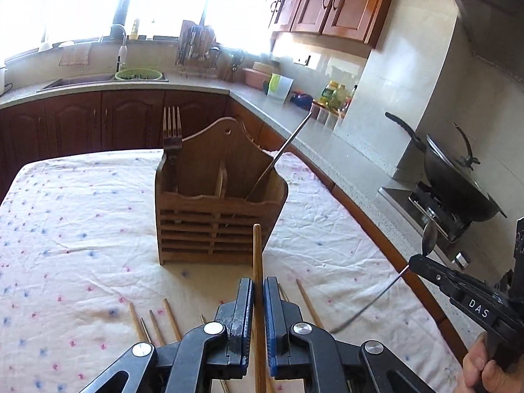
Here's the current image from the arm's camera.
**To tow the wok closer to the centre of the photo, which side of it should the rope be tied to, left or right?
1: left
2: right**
1

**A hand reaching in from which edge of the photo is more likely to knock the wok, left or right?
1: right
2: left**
1

